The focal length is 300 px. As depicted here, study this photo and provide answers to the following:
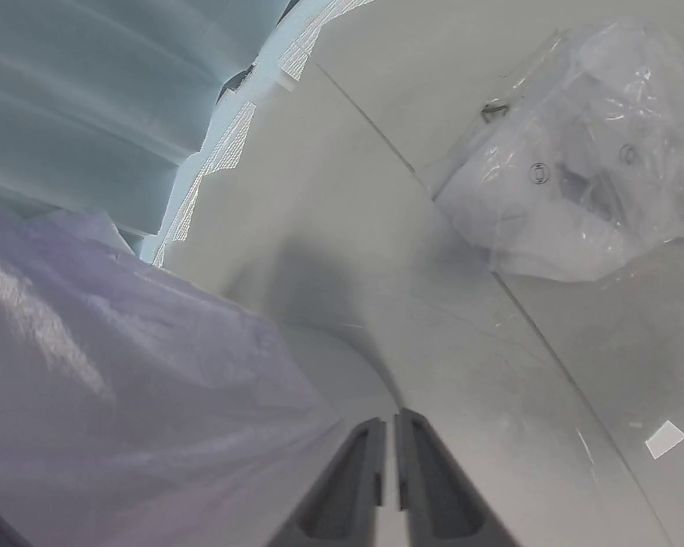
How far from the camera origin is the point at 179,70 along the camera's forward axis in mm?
408

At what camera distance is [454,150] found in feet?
0.567

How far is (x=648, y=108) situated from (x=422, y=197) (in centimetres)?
13.4

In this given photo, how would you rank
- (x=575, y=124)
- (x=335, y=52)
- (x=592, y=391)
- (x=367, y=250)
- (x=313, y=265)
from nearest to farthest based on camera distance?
(x=575, y=124)
(x=592, y=391)
(x=367, y=250)
(x=313, y=265)
(x=335, y=52)

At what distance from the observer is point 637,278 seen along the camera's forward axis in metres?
0.093

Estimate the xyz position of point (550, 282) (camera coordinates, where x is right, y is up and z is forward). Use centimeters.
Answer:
(9.9, -0.5, 12.2)

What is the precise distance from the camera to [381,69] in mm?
236

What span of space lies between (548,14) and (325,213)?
0.227 m

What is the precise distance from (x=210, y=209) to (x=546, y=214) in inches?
16.86

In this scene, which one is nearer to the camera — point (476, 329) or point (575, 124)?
point (575, 124)

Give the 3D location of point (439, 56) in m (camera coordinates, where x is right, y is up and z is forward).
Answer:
(0.070, 0.169, 0.193)

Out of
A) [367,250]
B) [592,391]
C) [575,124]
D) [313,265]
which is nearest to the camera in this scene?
[575,124]

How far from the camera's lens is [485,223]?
10.9 cm

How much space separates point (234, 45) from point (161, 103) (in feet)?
0.470

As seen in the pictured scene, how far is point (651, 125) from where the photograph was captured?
6.0cm

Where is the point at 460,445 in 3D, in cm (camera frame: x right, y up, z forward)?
(6.0, -9.1, 13.8)

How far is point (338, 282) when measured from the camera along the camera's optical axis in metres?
0.219

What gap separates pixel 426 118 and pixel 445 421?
19.6 centimetres

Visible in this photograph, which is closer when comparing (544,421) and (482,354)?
(544,421)

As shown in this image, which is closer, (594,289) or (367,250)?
(594,289)

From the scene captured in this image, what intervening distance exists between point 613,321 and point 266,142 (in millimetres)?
377

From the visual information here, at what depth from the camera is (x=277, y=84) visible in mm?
378

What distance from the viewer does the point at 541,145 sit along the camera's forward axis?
90 millimetres
